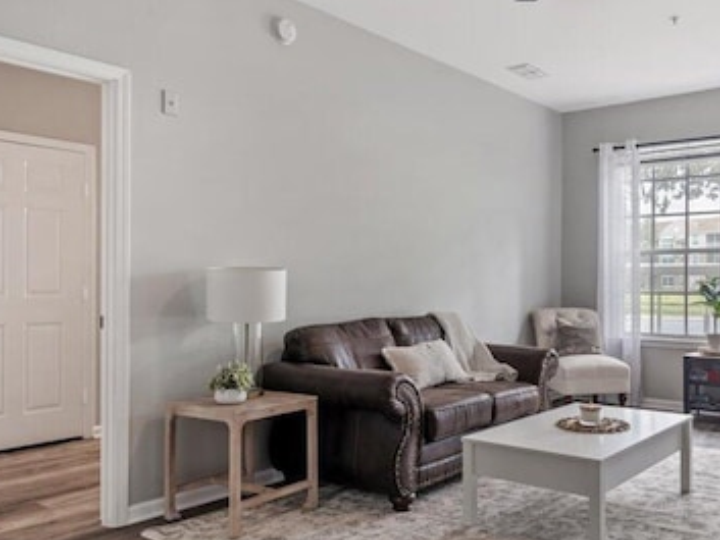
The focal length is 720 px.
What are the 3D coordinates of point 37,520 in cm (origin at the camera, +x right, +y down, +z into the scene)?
(-151, 119, 366)

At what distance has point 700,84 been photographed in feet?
18.5

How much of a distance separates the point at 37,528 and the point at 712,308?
493 centimetres

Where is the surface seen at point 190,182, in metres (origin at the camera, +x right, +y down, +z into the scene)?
(-0.85, -0.45, 3.86)

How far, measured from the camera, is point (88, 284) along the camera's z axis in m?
5.51

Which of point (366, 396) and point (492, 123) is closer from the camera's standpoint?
point (366, 396)

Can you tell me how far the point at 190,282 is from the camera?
3837 millimetres

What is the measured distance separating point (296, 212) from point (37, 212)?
2.05m

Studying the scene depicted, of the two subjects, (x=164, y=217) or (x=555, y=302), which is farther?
(x=555, y=302)

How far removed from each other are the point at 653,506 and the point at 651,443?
1.20ft

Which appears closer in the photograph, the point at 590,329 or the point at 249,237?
the point at 249,237

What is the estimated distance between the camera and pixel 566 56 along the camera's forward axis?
5.09 m

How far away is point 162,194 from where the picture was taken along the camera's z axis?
12.3 feet

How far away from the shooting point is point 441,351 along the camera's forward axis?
14.9 ft

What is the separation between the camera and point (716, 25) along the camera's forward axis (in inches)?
169

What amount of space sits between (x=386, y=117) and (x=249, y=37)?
1182mm

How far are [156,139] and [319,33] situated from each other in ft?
4.42

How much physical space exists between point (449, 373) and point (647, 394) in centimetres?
265

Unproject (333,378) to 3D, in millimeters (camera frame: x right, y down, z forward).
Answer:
(-123, 553, 3721)

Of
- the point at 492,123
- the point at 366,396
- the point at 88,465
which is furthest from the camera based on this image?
the point at 492,123

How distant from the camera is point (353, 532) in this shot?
326cm

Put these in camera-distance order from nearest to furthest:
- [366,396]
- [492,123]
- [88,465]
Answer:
[366,396] → [88,465] → [492,123]

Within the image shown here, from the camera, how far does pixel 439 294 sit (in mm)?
5413
